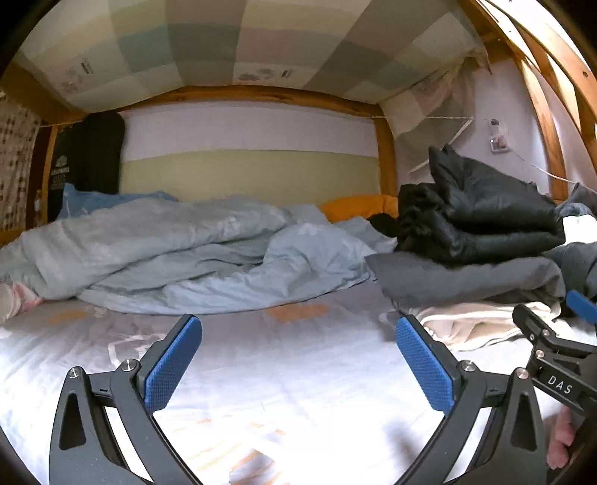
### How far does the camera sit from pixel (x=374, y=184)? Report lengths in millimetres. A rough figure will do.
The distance from the camera to pixel (x=374, y=184) is 1259 mm.

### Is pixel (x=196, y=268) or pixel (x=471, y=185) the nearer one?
Checking pixel (x=196, y=268) against pixel (x=471, y=185), the one with less depth is pixel (x=471, y=185).

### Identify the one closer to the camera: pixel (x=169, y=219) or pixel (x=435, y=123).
Between pixel (x=169, y=219) and pixel (x=435, y=123), the one closer to the camera is pixel (x=169, y=219).

